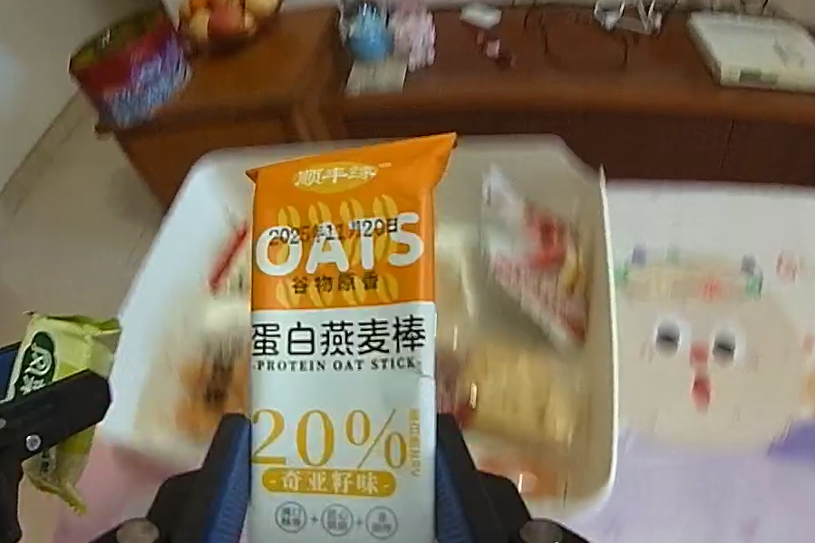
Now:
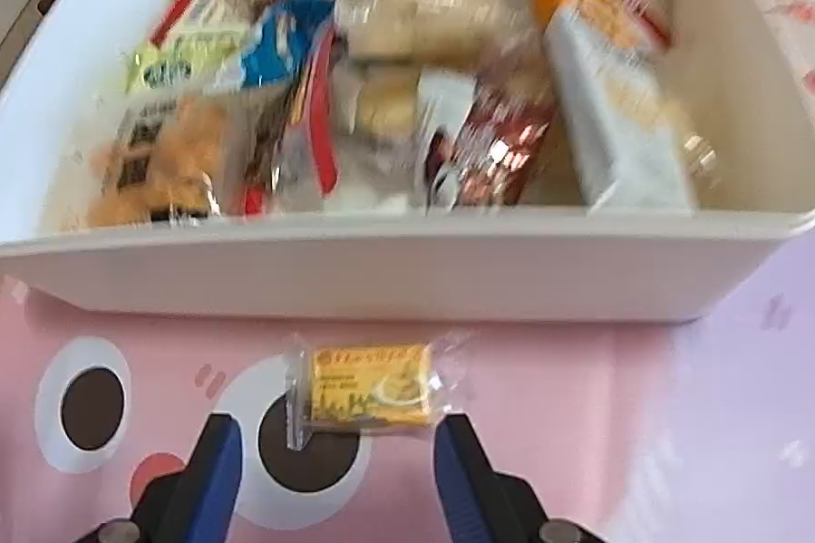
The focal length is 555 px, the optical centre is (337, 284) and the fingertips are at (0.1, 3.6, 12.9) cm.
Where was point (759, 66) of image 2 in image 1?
[602, 397]
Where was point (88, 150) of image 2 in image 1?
[176, 359]
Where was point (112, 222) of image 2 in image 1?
[198, 428]
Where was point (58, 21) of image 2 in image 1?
[160, 252]
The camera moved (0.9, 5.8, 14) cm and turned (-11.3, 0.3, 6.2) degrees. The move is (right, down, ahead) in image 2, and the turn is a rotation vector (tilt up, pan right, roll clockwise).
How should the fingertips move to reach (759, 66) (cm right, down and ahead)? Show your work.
Match in image 1: (602, 397)
Lens distortion: too large to triangulate
Estimated depth ≈ 12.4 cm
Right of the camera ≈ 13.0 cm
Down from the camera ≈ -6.7 cm
Offset = (right, down, depth) − fingertips = (13.0, -6.7, 12.4) − (0.1, 3.6, 12.9) = (12.9, -10.3, -0.5) cm
Is that point where the fingertips would close? no
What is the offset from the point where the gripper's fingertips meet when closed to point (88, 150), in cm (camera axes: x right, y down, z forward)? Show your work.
Match in image 1: (176, 359)
Lens distortion: too large to triangulate
Estimated depth ≈ 25.4 cm
Right of the camera ≈ -12.5 cm
Down from the camera ≈ -6.8 cm
Offset = (right, down, depth) − fingertips = (-12.5, -6.8, 25.4) − (0.1, 3.6, 12.9) = (-12.6, -10.4, 12.5) cm
Is that point where the fingertips would close? no
